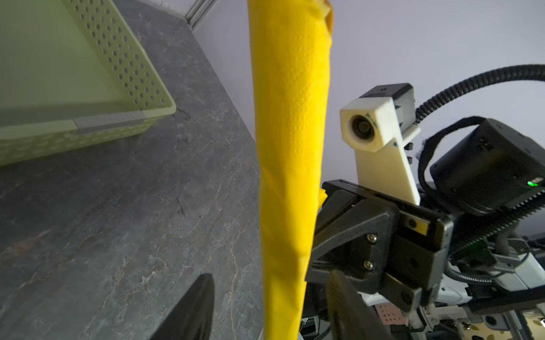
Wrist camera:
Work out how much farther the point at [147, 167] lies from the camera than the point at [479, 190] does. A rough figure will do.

~160 mm

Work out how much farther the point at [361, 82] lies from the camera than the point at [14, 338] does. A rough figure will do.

~411 mm

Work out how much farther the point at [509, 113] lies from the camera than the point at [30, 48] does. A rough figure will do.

~251 mm

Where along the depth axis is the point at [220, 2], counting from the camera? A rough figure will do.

~657 mm

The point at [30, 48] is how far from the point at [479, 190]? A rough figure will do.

~527 mm

